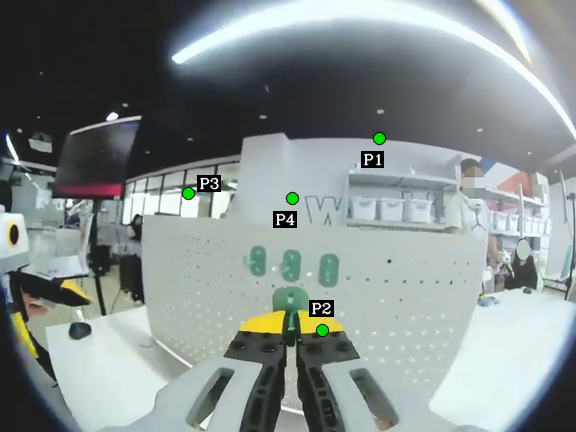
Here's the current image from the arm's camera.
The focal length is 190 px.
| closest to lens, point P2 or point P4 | Point P2 |
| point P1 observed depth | 252 cm |
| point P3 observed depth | 408 cm |
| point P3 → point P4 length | 278 cm |
